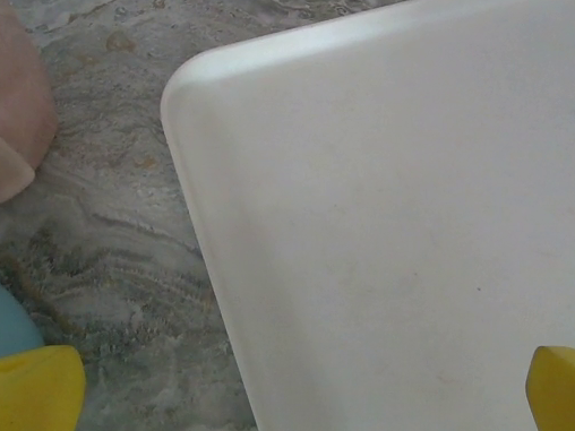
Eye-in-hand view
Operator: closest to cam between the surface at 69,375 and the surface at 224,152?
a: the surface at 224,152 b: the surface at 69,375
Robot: b
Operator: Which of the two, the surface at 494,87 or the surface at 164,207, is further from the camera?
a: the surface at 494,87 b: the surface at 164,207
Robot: a
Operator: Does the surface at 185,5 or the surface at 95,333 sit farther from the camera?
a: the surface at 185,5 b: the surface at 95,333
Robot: a
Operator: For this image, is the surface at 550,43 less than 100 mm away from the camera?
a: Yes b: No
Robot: b
